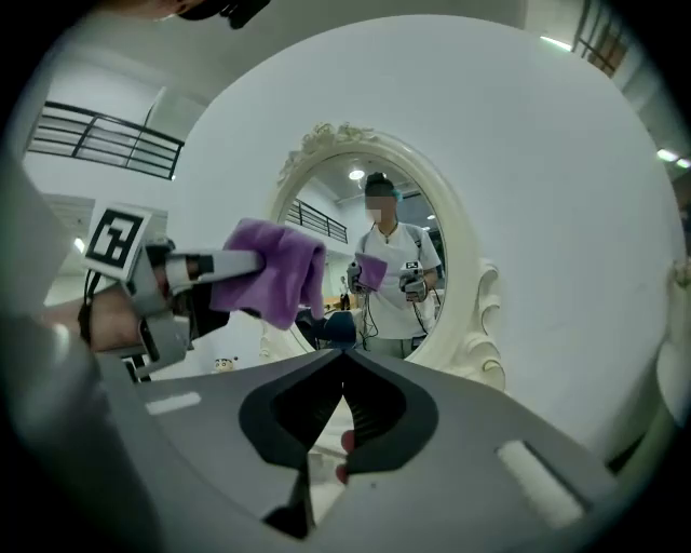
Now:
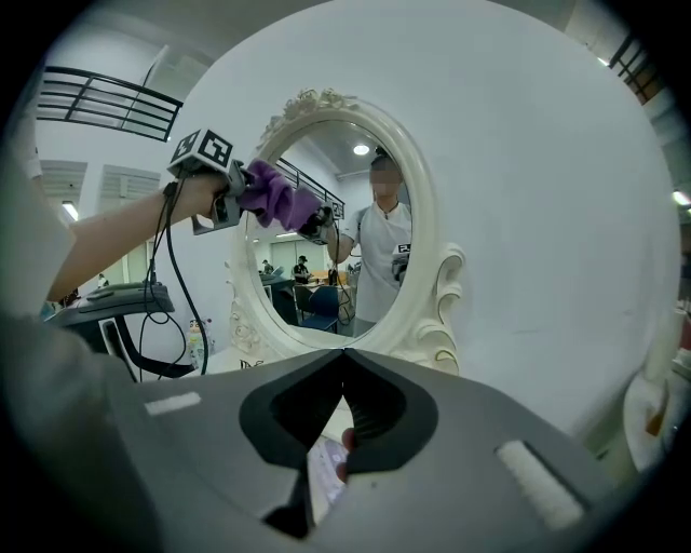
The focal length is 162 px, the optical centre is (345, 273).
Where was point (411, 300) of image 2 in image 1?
[456, 317]
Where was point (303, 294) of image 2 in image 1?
[318, 321]
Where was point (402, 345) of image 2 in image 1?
[452, 361]
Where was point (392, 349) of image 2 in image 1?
[444, 366]
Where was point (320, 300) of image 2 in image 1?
[336, 326]
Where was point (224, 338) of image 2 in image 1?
hidden
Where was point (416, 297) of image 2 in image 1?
[460, 314]
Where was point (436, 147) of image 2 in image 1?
[457, 170]
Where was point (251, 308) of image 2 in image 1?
[283, 342]
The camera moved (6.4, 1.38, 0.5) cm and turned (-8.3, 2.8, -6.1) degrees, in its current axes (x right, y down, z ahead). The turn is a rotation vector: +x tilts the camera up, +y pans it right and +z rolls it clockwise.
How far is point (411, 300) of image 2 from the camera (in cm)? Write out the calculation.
Match in image 1: (456, 317)
Lens distortion: too large to triangulate
Depth by eye ≈ 26.8 cm
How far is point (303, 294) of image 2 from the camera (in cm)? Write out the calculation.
Match in image 1: (318, 321)
Lens distortion: small
With the camera's turn undone = (318, 321) rotated by (8.3, -2.8, 6.1) degrees = (307, 293)
Shift in x = 307 − 303 = 4 px, too small to triangulate
Depth by eye ≈ 238.6 cm
